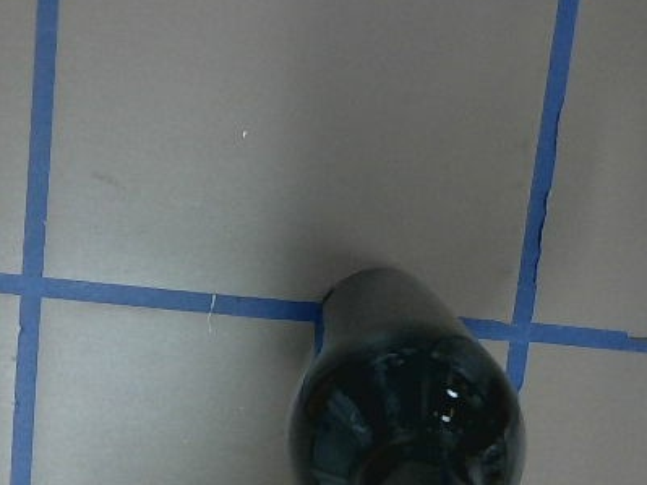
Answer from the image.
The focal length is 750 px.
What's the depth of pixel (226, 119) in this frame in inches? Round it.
around 14 in

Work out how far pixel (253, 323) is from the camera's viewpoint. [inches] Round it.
around 15 in

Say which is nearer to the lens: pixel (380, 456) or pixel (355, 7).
pixel (380, 456)

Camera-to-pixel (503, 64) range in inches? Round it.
around 14 in

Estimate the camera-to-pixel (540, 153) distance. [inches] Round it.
around 14 in

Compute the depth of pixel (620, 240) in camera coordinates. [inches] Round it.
around 14 in

